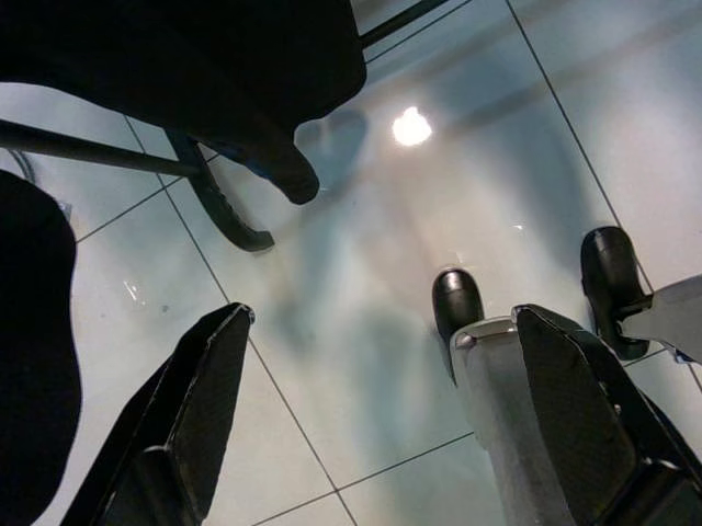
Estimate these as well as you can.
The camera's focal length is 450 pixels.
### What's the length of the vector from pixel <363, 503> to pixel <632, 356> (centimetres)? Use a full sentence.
Going straight from pixel <363, 503> to pixel <632, 356> covers 46.3 centimeters.

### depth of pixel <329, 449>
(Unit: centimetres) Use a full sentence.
Pixel <329, 449> sits 70.9 centimeters from the camera.

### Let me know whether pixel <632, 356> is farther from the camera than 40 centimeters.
yes

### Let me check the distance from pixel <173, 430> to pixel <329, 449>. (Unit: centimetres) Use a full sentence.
Measured point to point, pixel <173, 430> and pixel <329, 449> are 69.8 centimeters apart.

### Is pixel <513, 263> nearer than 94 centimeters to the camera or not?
yes

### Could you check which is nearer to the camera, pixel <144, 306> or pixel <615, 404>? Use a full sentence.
For pixel <144, 306> versus pixel <615, 404>, closer to the camera is pixel <615, 404>.

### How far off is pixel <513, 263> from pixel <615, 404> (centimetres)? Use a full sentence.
The segment joining pixel <615, 404> and pixel <513, 263> has a length of 58.8 centimeters.

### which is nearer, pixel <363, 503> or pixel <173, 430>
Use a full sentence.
Weighing pixel <363, 503> against pixel <173, 430> for camera distance, the nearer is pixel <173, 430>.

